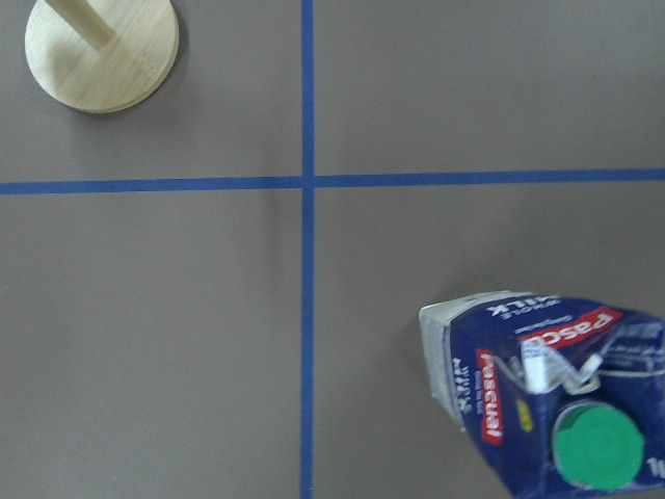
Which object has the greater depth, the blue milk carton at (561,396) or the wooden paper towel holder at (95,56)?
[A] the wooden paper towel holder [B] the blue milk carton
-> [A] the wooden paper towel holder
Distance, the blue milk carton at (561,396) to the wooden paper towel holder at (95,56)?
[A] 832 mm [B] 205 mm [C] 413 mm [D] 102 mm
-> [C] 413 mm
